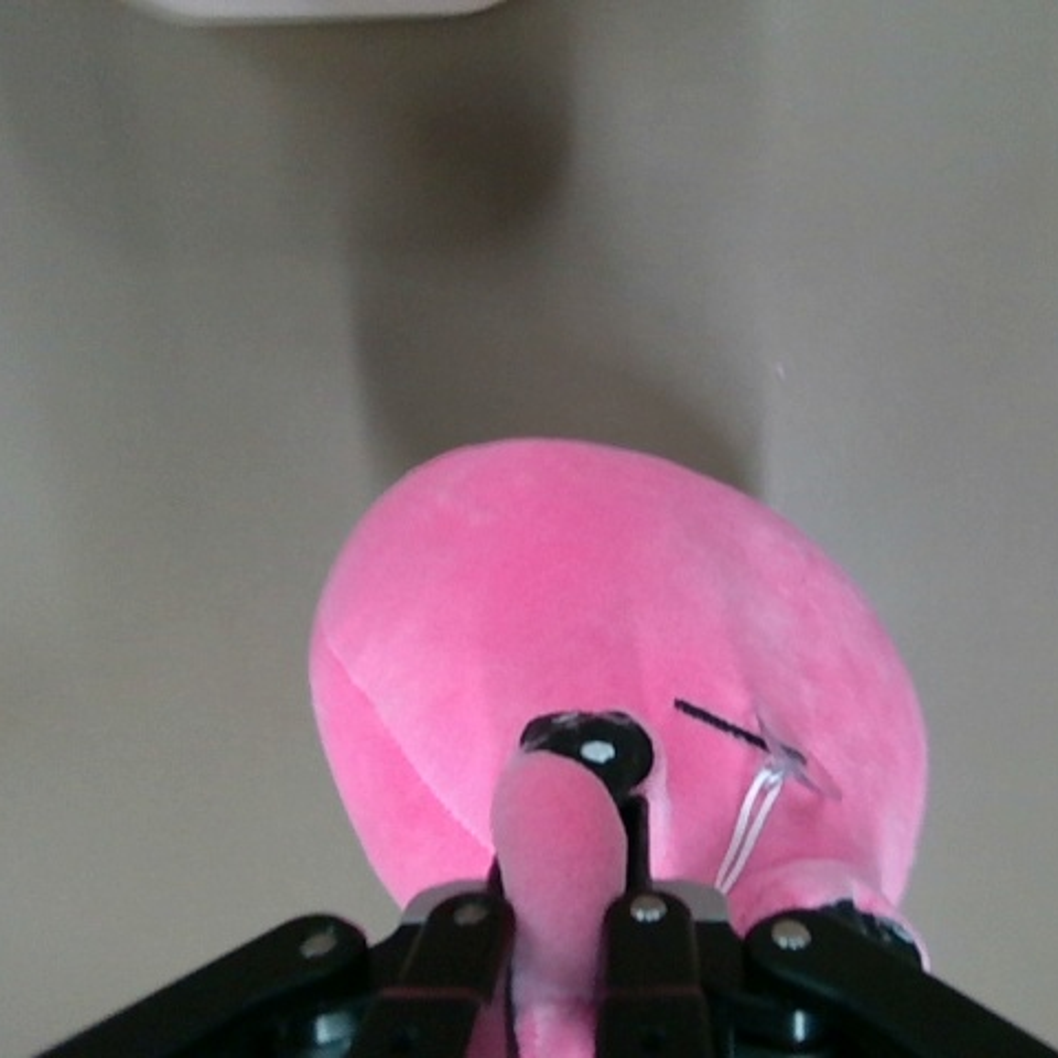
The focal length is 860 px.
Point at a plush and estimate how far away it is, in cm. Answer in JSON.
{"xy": [530, 578], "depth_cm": 20.0}
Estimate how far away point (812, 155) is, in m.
0.386
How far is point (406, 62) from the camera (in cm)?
37.2
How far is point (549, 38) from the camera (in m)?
0.371
